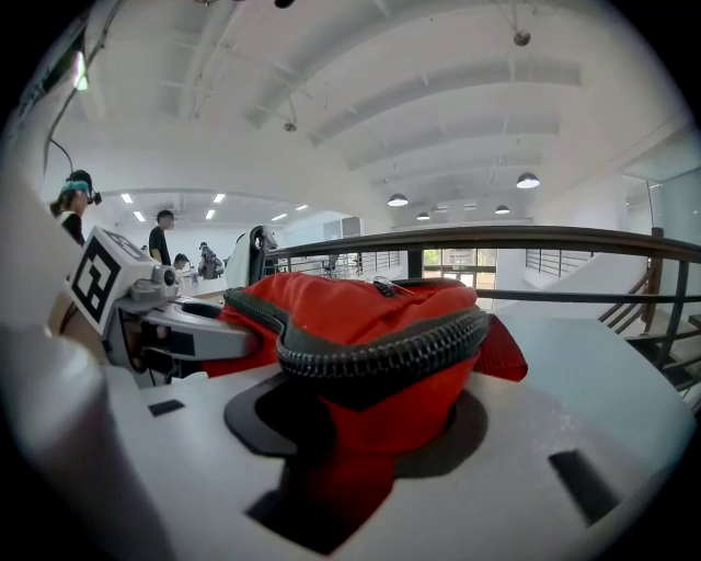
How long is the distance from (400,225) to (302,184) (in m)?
5.22

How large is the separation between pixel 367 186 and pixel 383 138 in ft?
6.83

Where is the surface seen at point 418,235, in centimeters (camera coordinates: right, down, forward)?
(25.4, -15.6, 59.5)

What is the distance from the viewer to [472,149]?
9.707ft

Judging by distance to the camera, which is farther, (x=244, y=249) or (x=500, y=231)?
(x=244, y=249)

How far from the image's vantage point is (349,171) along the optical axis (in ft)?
14.79

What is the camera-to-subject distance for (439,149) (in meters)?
3.27

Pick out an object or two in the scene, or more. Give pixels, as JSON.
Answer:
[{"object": "backpack", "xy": [372, 329]}]

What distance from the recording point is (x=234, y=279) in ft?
2.75

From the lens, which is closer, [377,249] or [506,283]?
[377,249]

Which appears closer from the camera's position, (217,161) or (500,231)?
(500,231)

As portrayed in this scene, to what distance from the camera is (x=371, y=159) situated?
13.382 ft

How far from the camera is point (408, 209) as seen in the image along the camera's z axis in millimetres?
6591

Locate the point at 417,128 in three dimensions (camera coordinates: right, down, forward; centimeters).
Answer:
(145.0, -326.7, 279.8)

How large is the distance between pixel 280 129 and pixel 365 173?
2.85 m

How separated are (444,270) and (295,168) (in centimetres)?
718.6

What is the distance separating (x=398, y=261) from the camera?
8062mm

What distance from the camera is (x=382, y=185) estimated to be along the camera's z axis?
539.5 cm
